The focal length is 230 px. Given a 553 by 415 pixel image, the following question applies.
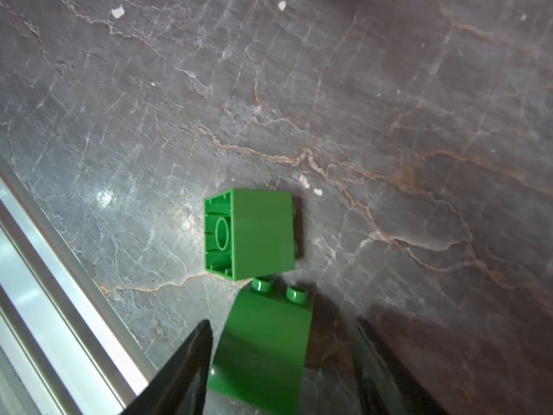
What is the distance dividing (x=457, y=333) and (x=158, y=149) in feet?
0.542

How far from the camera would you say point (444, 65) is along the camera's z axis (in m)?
0.106

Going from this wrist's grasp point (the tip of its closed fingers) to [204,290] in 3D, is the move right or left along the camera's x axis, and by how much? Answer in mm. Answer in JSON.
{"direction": "left", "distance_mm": 36}

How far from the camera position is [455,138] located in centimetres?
10.3

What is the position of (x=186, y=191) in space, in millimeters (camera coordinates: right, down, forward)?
(-48, -8, 125)

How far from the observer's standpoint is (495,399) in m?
0.095

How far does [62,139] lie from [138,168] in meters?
0.056

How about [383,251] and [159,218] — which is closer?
[383,251]

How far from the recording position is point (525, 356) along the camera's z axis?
0.308 feet

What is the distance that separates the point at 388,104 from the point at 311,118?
36 mm

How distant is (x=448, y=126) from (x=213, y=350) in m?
0.147

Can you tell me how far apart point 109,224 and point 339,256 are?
0.126 m

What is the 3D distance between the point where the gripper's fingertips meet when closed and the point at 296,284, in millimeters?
23

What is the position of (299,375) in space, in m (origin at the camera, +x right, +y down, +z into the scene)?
(0.008, 0.055, 0.083)

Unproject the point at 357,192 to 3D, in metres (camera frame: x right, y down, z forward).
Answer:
(0.038, -0.007, 0.109)

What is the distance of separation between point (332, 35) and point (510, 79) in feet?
0.270

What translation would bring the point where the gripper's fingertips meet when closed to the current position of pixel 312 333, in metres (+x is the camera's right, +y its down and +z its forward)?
(0.016, 0.006, 0.013)

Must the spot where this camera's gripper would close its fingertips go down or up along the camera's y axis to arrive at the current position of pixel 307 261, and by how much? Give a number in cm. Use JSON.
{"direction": "up", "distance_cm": 2.4}

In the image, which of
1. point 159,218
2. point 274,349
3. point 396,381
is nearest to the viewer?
point 396,381

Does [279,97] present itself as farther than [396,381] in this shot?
Yes

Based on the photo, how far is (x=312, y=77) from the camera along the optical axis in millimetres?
117

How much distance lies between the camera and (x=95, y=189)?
135mm

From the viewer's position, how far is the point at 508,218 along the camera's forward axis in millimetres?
98

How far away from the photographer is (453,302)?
3.91 inches

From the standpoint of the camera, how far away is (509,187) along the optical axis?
98 millimetres

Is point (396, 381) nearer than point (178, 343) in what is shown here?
Yes

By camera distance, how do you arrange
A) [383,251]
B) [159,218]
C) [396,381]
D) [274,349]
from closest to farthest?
[396,381] → [274,349] → [383,251] → [159,218]
